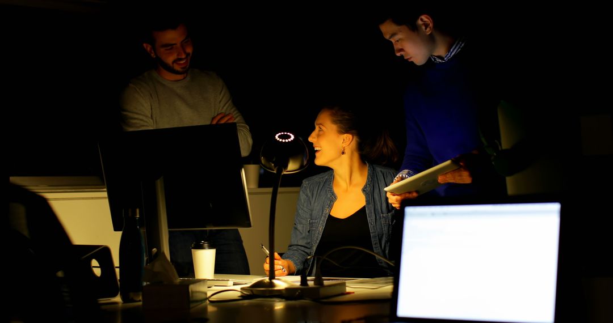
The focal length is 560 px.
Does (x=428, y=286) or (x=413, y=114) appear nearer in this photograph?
(x=428, y=286)

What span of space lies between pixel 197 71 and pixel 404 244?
95.7 inches

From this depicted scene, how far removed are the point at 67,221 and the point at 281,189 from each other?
1.27 m

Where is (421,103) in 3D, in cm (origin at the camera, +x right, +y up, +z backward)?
(51, 25, -246)

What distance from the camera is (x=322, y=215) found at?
8.41ft

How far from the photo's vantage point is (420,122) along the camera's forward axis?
8.11ft

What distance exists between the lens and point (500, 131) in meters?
1.17

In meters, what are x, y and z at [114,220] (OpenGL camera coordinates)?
(-0.59, -0.18, -1.71)

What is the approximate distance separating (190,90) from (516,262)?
97.3 inches

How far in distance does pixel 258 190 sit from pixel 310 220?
2.78ft

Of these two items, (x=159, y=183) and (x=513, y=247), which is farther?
(x=159, y=183)

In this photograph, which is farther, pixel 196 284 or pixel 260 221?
pixel 260 221

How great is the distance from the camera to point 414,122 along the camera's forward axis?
2520mm

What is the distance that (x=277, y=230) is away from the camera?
350 centimetres

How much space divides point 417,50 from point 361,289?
1.23 metres

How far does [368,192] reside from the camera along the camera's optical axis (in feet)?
8.49

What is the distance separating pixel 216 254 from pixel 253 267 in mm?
943

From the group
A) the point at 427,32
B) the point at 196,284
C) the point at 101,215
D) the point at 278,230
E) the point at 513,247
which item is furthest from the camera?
the point at 278,230

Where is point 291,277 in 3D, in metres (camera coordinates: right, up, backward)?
(-0.05, -0.39, -1.86)

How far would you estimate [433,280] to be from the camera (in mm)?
984

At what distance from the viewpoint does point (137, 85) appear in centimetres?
297

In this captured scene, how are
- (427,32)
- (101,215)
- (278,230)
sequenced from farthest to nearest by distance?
(278,230) → (101,215) → (427,32)

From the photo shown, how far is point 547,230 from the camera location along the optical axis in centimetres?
91
